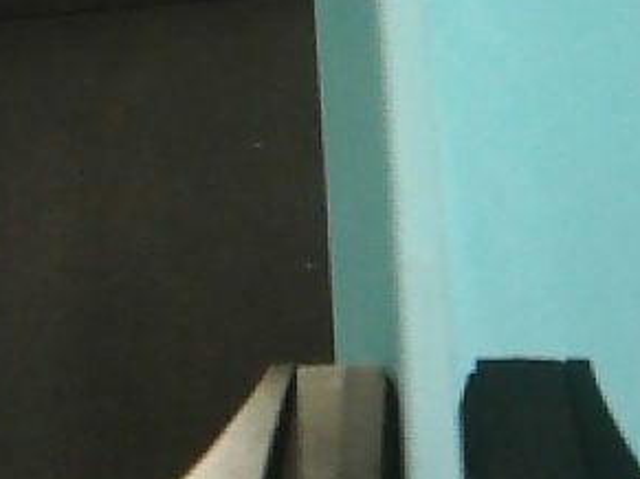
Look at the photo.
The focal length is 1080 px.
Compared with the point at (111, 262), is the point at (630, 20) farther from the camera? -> no
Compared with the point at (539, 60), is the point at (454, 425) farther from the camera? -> no
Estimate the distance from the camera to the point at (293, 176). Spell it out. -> seventy-four centimetres
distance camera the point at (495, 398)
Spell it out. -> ten centimetres
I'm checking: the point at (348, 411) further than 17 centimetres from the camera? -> no
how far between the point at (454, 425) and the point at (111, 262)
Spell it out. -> sixty-two centimetres
